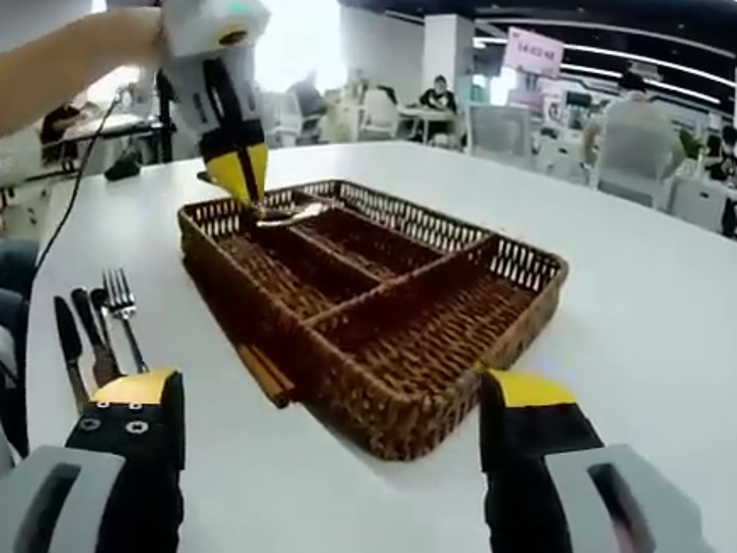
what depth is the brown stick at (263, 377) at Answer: About 0.229 m.
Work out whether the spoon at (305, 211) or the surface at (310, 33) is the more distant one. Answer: The surface at (310, 33).
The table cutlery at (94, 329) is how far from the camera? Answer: About 0.237 m.
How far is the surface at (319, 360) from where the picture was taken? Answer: About 0.205 m.
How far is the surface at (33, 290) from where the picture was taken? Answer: About 0.256 m.
